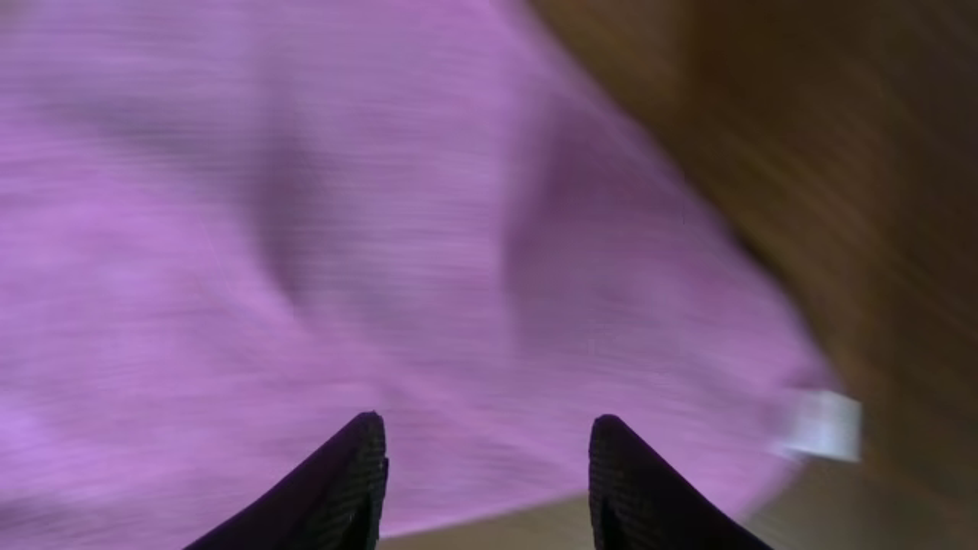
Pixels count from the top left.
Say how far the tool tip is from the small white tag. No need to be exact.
19 cm.

